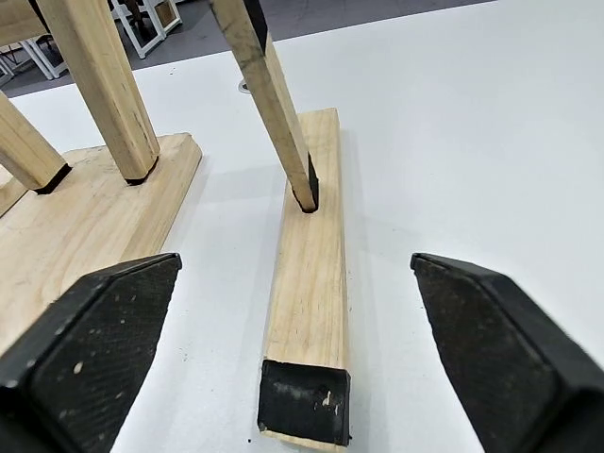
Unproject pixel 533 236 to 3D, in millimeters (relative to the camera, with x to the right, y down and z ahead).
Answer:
(131, -5, 160)

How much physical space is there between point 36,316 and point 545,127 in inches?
13.78

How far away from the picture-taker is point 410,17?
0.379m

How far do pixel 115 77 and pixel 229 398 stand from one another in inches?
7.77

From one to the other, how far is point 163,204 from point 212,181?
0.049 metres

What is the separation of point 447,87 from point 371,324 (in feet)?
0.791

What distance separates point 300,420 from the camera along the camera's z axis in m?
0.107

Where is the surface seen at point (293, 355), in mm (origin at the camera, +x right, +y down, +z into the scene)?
(-2, 47, 122)

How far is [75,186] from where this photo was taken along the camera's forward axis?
0.235 metres

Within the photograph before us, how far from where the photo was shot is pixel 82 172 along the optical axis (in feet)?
0.814

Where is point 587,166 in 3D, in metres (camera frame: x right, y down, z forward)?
(0.184, -0.050, 0.180)

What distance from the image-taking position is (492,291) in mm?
63

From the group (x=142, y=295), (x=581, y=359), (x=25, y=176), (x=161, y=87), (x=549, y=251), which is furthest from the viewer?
(x=161, y=87)

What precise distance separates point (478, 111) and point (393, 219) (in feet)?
0.445

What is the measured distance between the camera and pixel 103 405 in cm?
6.2

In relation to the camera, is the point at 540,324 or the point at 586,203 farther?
the point at 586,203

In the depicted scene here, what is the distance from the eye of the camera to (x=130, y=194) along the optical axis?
8.35 inches

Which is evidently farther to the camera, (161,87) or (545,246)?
(161,87)

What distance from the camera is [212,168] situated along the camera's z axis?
25.8cm

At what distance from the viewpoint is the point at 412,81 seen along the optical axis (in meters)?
0.282

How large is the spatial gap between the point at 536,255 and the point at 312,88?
265 mm

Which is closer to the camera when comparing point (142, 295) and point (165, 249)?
point (142, 295)

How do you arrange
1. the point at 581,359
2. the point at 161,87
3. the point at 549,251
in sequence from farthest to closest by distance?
the point at 161,87 > the point at 549,251 > the point at 581,359
